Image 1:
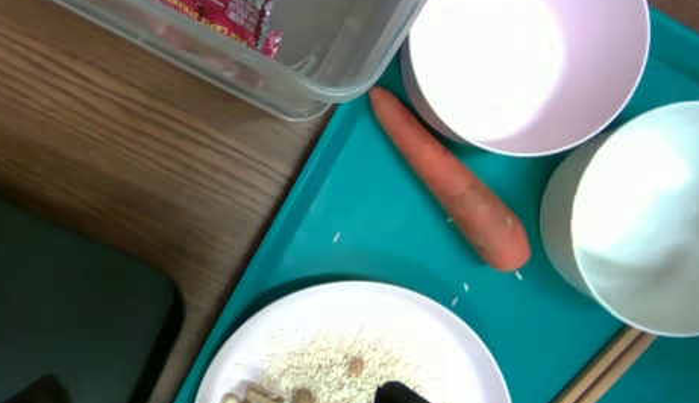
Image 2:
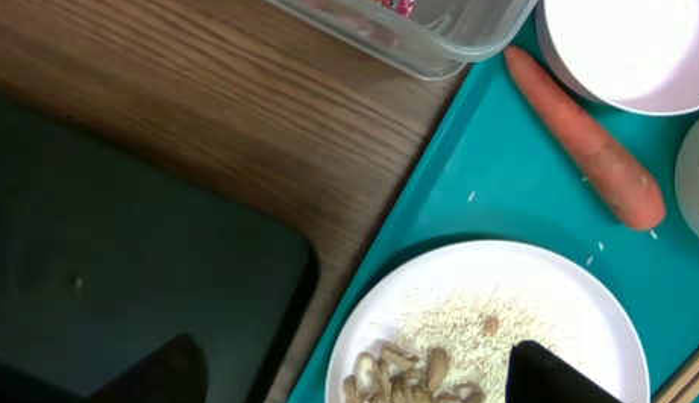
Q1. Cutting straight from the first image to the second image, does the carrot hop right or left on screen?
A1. right

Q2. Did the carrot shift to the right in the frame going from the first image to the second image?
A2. yes

